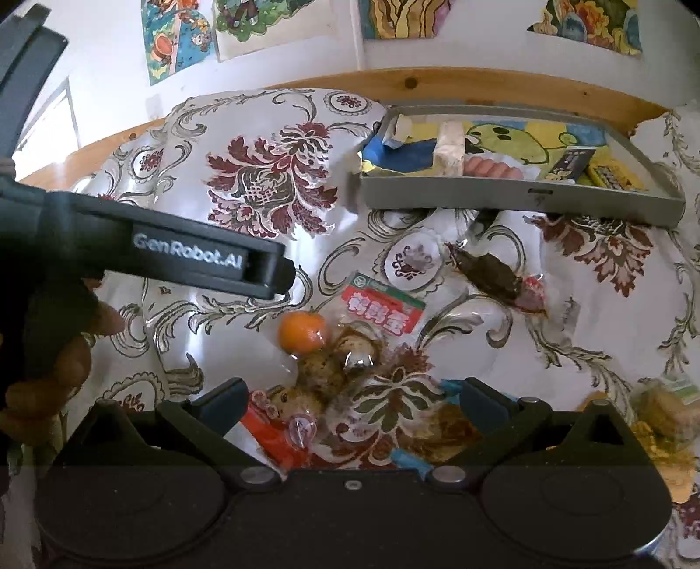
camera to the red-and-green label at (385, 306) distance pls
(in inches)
roughly 9.4 inches
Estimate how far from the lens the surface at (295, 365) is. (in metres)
roughly 0.219 metres
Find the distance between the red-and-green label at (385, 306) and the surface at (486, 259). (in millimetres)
roughly 84 millimetres
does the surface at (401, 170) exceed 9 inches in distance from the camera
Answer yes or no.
yes
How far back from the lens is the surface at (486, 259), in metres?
roughly 0.230 metres
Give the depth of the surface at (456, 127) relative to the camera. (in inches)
roughly 12.7 inches
